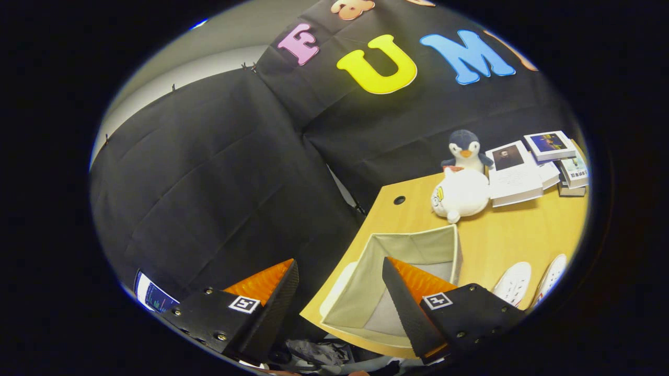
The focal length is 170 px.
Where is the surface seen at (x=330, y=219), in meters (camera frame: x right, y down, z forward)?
(-0.057, 0.173, 1.058)

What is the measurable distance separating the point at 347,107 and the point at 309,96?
267 mm

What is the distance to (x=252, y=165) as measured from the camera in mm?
809

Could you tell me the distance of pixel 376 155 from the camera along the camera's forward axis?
91.5 centimetres

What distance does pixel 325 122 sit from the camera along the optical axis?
94.2 cm

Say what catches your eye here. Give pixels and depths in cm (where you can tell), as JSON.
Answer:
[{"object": "white plush toy", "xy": [460, 196], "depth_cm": 38.5}, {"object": "wooden worktop", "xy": [502, 235]}, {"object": "penguin plush", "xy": [464, 149], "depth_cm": 40.4}, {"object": "storage box", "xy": [413, 261]}]

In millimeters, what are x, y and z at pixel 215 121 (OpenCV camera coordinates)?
(-681, -461, 680)

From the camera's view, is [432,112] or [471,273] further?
[432,112]

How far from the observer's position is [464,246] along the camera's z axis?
34.6cm

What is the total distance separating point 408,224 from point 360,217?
2.231ft

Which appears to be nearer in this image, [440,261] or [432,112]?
[440,261]

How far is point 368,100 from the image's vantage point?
0.719m

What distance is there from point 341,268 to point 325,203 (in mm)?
546

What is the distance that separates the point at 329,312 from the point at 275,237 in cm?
65.7

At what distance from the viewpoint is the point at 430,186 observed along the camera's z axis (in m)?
0.650

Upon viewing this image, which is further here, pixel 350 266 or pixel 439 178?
pixel 439 178

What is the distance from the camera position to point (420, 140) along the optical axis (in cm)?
72.3

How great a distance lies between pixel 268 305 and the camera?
70 millimetres
